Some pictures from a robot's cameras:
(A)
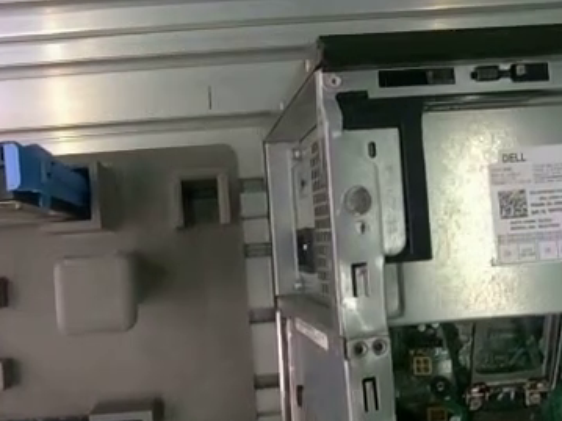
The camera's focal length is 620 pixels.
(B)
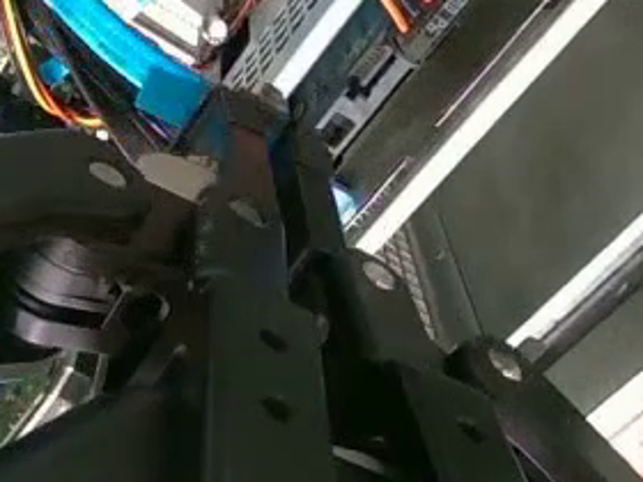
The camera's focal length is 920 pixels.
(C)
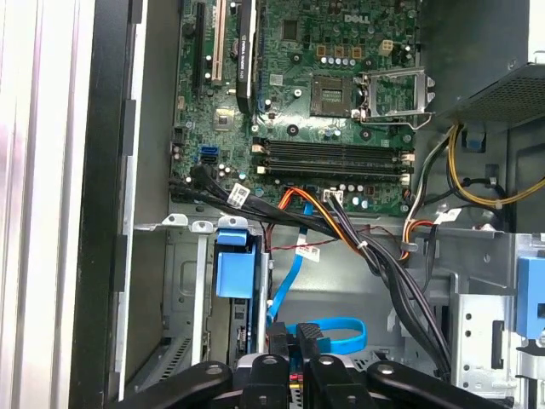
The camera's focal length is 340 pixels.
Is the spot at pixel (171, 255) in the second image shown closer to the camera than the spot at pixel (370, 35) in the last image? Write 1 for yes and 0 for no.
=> 1
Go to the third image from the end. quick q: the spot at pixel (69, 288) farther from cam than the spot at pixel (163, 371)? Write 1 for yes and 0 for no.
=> 0
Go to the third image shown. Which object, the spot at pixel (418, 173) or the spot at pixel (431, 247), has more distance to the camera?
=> spot at pixel (418, 173)
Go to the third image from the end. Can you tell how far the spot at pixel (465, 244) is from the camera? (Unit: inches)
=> 9.1
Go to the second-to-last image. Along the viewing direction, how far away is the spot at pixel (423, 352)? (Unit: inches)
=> 4.7
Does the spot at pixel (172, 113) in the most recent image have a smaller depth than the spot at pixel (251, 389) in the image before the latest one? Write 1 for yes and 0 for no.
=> 0
